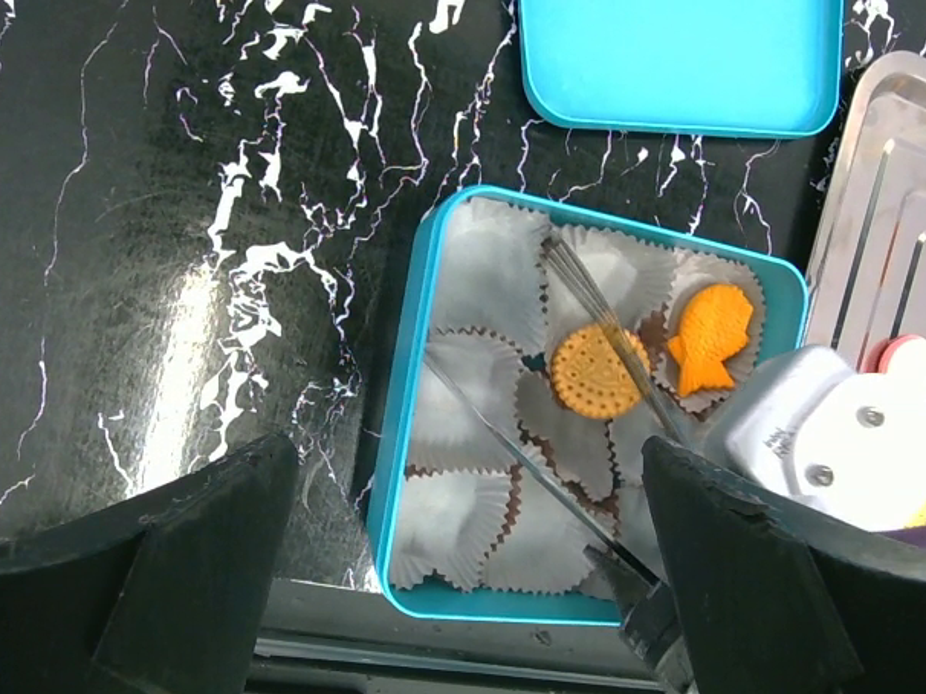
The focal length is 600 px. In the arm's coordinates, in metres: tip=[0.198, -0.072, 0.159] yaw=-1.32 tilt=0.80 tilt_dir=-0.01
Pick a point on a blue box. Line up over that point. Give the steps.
Blue box: pixel (433, 599)
Where the gripper would land: (412, 395)
Offset right in the picture ≈ 0.012 m
Offset up in the picture ≈ -0.097 m
Picture right, in the arm's axes = (cos(yaw), sin(yaw)) = (cos(-1.32), sin(-1.32)) = (0.248, -0.969)
Picture up, in the arm's axes = (-sin(yaw), cos(yaw)) = (0.969, 0.248)
Move = offset right × picture right + offset up × picture up = 0.012 × (0.248, -0.969) + (-0.097) × (0.969, 0.248) = (-0.091, -0.036) m
New position = tip + move = (0.198, -0.072) + (-0.091, -0.036) = (0.107, -0.108) m
Length of the move = √((-0.091)² + (-0.036)²) = 0.098 m
Lined up before moving (within 0.02 m)? 0.098 ≥ 0.02, so no
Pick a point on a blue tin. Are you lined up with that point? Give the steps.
Blue tin: pixel (697, 68)
Where the gripper would land: (412, 395)
Offset right in the picture ≈ 0.159 m
Offset up in the picture ≈ 0.166 m
Picture right, in the arm's axes = (cos(yaw), sin(yaw)) = (cos(-1.32), sin(-1.32)) = (0.248, -0.969)
Picture up, in the arm's axes = (-sin(yaw), cos(yaw)) = (0.969, 0.248)
Move = offset right × picture right + offset up × picture up = 0.159 × (0.248, -0.969) + 0.166 × (0.969, 0.248) = (0.200, -0.113) m
New position = tip + move = (0.198, -0.072) + (0.200, -0.113) = (0.398, -0.185) m
Length of the move = √(0.200² + (-0.113)²) = 0.230 m
Lined up (within 0.02 m)? 0.230 ≥ 0.02, so no
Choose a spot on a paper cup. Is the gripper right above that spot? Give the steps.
Paper cup: pixel (494, 275)
Where the gripper would land: (412, 395)
Offset right in the picture ≈ 0.043 m
Offset up in the picture ≈ 0.051 m
Picture right, in the arm's axes = (cos(yaw), sin(yaw)) = (cos(-1.32), sin(-1.32)) = (0.248, -0.969)
Picture up, in the arm's axes = (-sin(yaw), cos(yaw)) = (0.969, 0.248)
Move = offset right × picture right + offset up × picture up = 0.043 × (0.248, -0.969) + 0.051 × (0.969, 0.248) = (0.060, -0.029) m
New position = tip + move = (0.198, -0.072) + (0.060, -0.029) = (0.258, -0.101) m
Length of the move = √(0.060² + (-0.029)²) = 0.067 m
Lined up (within 0.02 m)? 0.067 ≥ 0.02, so no
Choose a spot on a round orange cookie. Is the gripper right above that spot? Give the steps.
Round orange cookie: pixel (592, 381)
Where the gripper would land: (412, 395)
Offset right in the picture ≈ 0.092 m
Offset up in the picture ≈ 0.001 m
Picture right, in the arm's axes = (cos(yaw), sin(yaw)) = (cos(-1.32), sin(-1.32)) = (0.248, -0.969)
Picture up, in the arm's axes = (-sin(yaw), cos(yaw)) = (0.969, 0.248)
Move = offset right × picture right + offset up × picture up = 0.092 × (0.248, -0.969) + 0.001 × (0.969, 0.248) = (0.024, -0.089) m
New position = tip + move = (0.198, -0.072) + (0.024, -0.089) = (0.222, -0.161) m
Length of the move = √(0.024² + (-0.089)²) = 0.092 m
Lined up (within 0.02 m)? 0.092 ≥ 0.02, so no
